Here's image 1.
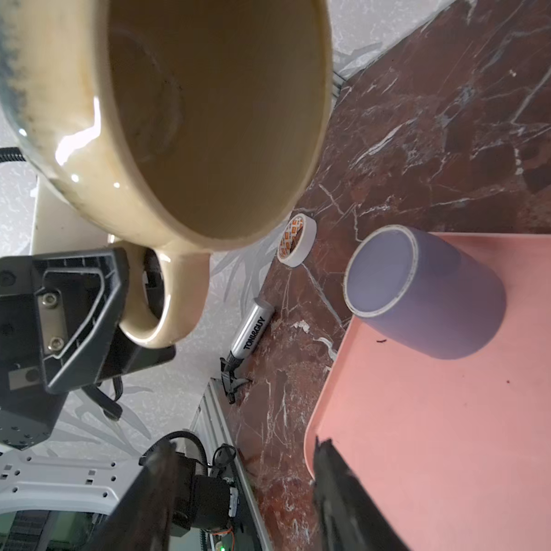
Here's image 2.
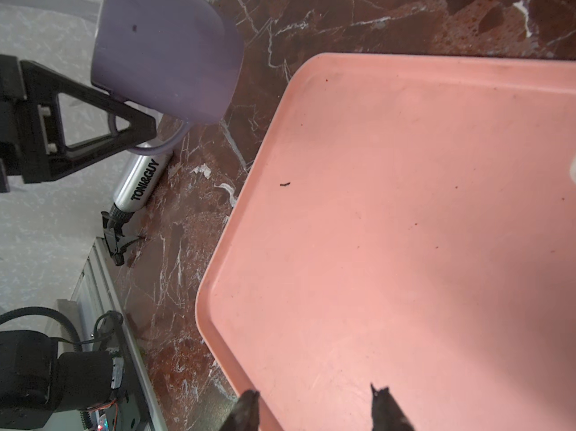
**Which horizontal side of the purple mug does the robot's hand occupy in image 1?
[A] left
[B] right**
A

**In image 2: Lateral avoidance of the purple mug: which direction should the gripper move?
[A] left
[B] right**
B

